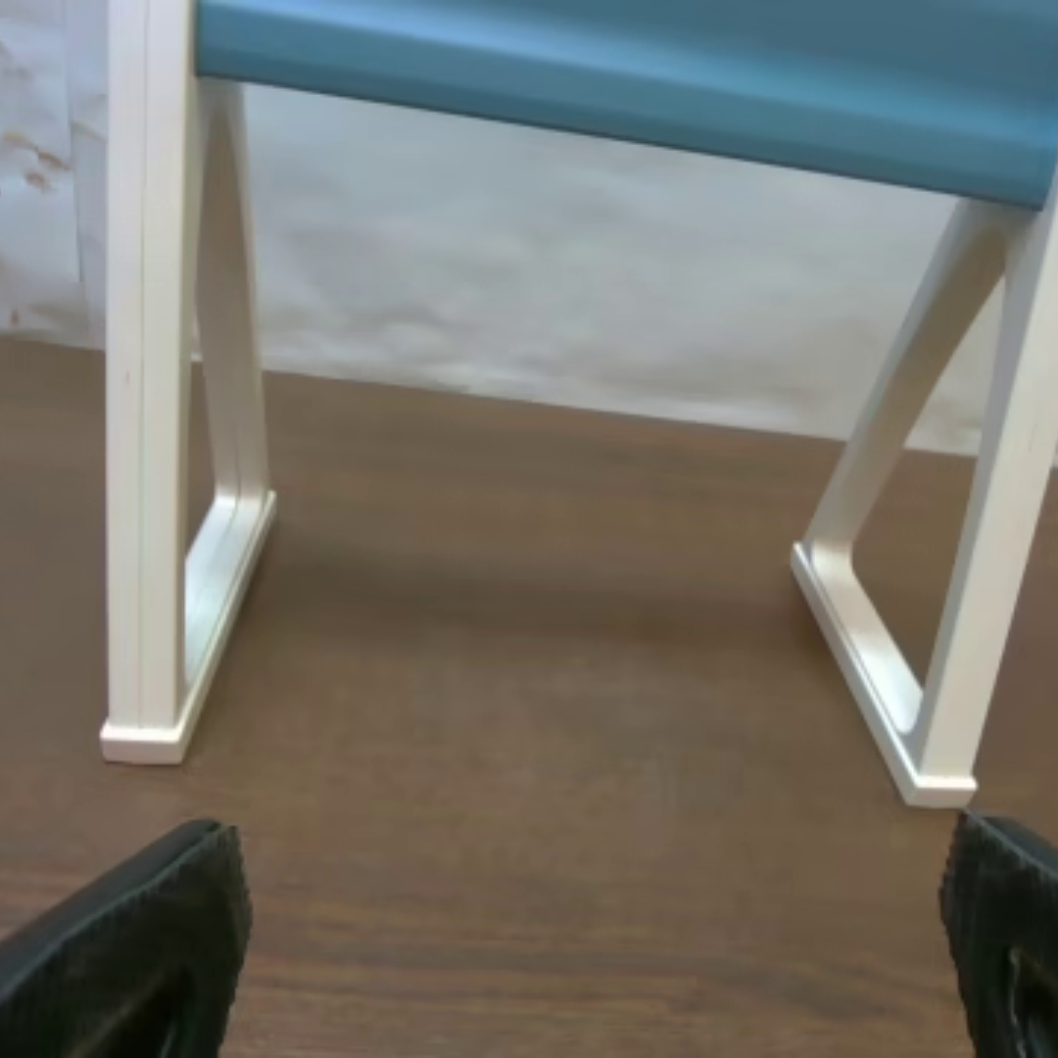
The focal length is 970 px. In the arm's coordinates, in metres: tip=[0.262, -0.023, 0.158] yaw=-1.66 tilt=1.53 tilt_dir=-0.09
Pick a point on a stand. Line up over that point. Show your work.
Stand: at (633, 60)
Spot straight below the gripper: below the picture
Error right in the picture ≈ -0.005 m
Error up in the picture ≈ 0.242 m
Picture right, in the arm's axes = (cos(yaw), sin(yaw)) = (cos(-1.66), sin(-1.66)) = (-0.089, -0.996)
Picture up, in the arm's axes = (-sin(yaw), cos(yaw)) = (0.996, -0.089)
Move = error right · picture right + error up · picture up = -0.005 · (-0.089, -0.996) + 0.242 · (0.996, -0.089) = (0.241, -0.017) m
New position = tip + move = (0.262, -0.023) + (0.241, -0.017) = (0.503, -0.040) m
Distance to move = √(0.241² + (-0.017)²) = 0.242 m
Lined up before the move (within 0.02 m)? 0.242 ≥ 0.02, so no
